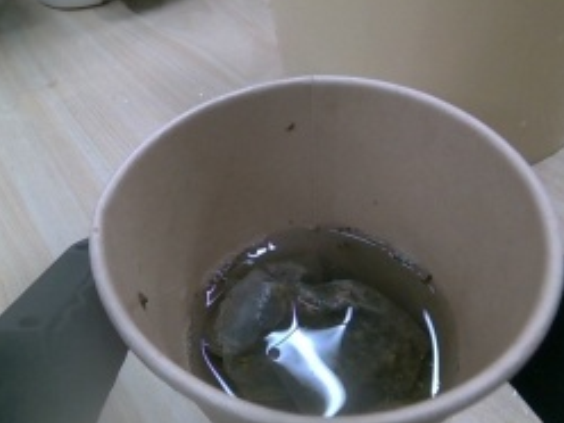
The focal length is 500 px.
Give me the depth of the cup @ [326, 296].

9.7 cm

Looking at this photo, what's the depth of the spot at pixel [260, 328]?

9.4 cm

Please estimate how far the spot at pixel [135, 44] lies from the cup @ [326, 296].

25.2 cm

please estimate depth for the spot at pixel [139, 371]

15.0 cm

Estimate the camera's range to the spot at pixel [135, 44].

29.8 cm

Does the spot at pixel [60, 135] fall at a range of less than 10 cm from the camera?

no

